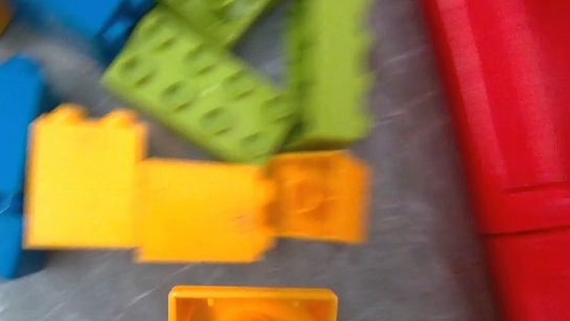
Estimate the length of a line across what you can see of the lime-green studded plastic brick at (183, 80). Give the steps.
Real span ≈ 6.4 cm
Edges: (128, 43), (280, 146)
Span in the image = √((280 − 128)² + (146 − 43)²) = 184 px
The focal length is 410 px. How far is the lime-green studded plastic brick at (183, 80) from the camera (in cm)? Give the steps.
Distance from the camera = focal length × real span ÷ span in the image = 410 × 6.4 ÷ 184 = 14.3 cm
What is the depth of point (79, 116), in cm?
12.7
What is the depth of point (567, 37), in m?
0.18
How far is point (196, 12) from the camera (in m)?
0.14
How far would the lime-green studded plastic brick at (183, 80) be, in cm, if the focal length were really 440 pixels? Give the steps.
Distance from the camera = focal length × real span ÷ span in the image = 440 × 6.4 ÷ 184 = 15.3 cm
